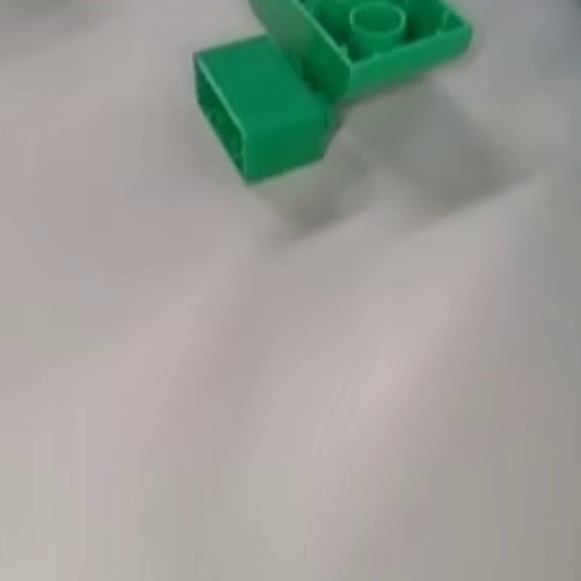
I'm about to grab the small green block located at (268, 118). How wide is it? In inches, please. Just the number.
0.9
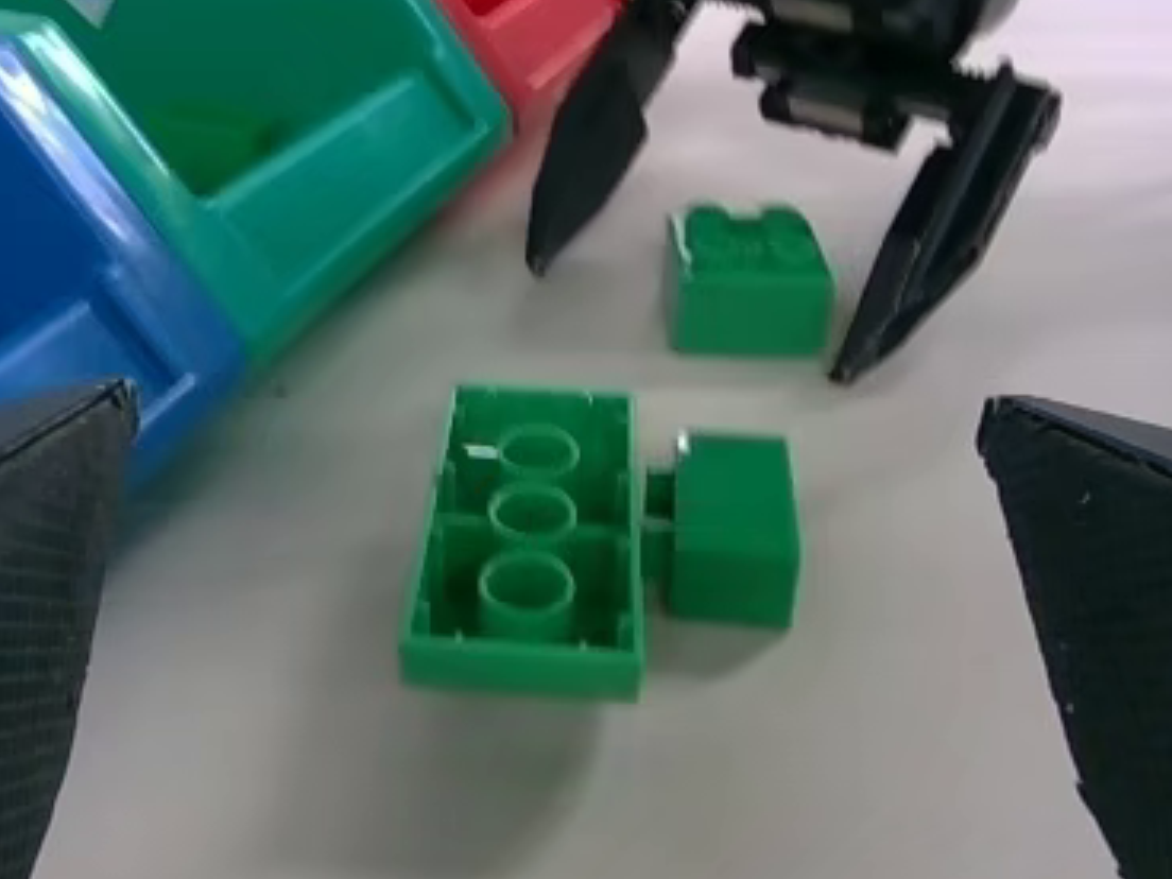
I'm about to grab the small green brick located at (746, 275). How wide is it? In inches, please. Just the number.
1.3
